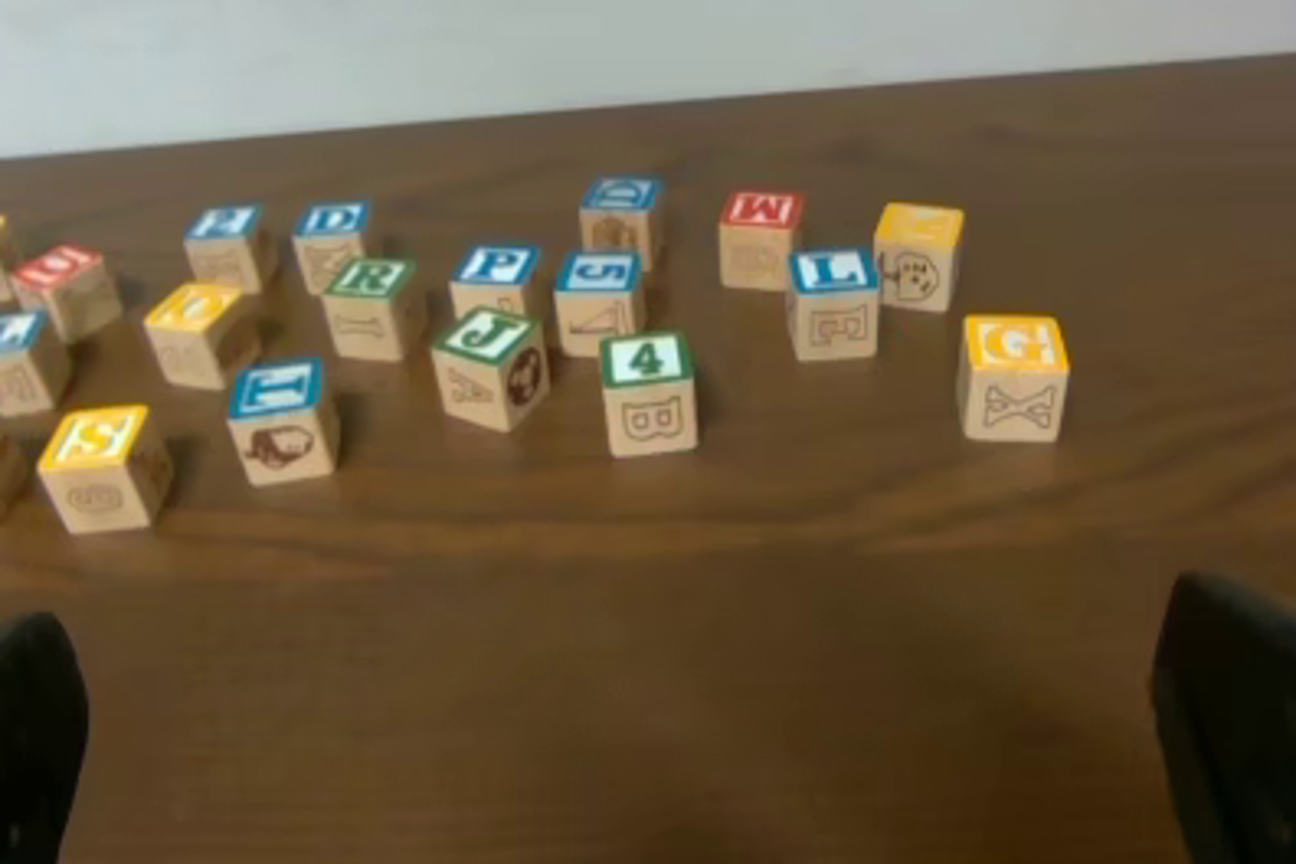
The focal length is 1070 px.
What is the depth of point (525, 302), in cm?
41.1
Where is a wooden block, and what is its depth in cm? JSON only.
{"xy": [1012, 358], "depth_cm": 34.1}
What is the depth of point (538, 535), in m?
0.339
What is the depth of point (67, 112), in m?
0.636
